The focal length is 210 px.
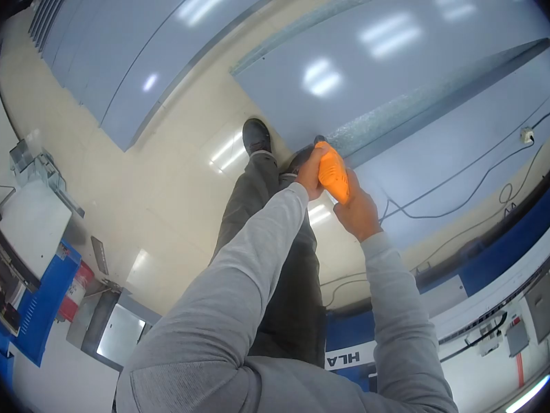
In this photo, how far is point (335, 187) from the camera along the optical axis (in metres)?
0.446

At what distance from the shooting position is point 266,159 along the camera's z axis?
0.792m

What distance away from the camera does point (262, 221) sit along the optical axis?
15.16 inches

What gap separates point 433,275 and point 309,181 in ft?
5.515

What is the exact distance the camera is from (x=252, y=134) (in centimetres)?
81.3

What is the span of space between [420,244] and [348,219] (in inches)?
45.79

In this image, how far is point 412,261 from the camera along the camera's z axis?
1.272 metres

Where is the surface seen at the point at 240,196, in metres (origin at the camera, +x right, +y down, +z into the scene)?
(-0.112, -0.032, 0.676)

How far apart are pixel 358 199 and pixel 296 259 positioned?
0.778 feet

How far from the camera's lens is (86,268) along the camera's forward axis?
1908mm

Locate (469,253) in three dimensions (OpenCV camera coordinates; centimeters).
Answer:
(162.5, 40.9, 117.5)

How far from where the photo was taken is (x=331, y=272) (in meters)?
1.548

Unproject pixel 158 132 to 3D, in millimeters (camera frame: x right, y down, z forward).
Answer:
(-553, -342, 848)

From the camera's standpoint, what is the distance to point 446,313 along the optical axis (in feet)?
2.949

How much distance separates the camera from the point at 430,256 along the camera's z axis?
4.117 feet

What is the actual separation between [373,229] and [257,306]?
27.6 centimetres

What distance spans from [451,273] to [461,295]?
0.387 metres
